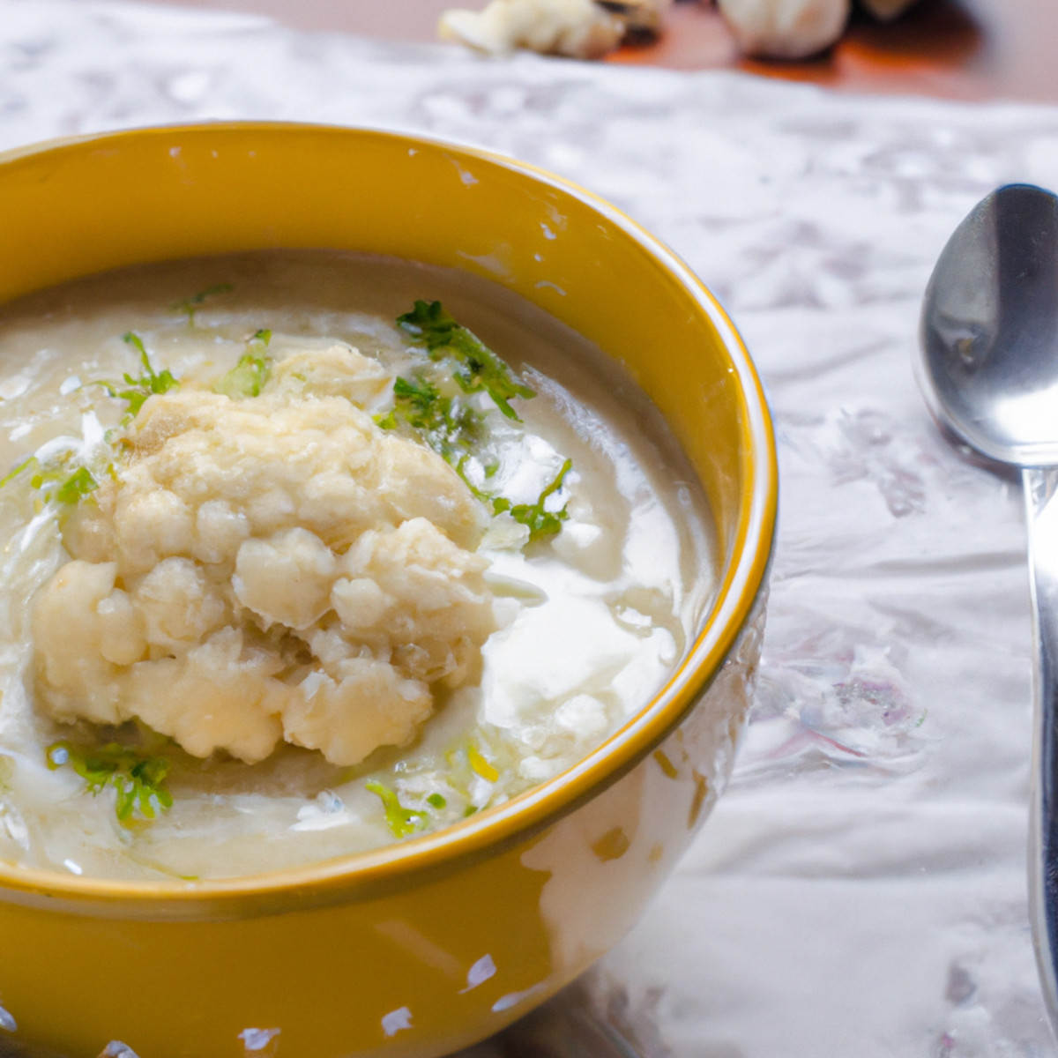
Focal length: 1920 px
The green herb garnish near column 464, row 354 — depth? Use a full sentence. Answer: From where the picture was taken, the green herb garnish near column 464, row 354 is about 30 centimeters away.
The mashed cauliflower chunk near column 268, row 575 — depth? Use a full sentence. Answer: From where the picture was taken, the mashed cauliflower chunk near column 268, row 575 is about 24 centimeters away.
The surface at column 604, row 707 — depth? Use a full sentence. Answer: From where the picture was taken, the surface at column 604, row 707 is about 25 centimeters away.
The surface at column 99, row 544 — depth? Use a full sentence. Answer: From where the picture was taken, the surface at column 99, row 544 is about 25 centimeters away.
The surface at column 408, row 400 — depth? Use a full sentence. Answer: From where the picture was taken, the surface at column 408, row 400 is about 29 centimeters away.
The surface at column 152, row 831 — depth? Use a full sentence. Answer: From where the picture was taken, the surface at column 152, row 831 is about 24 centimeters away.
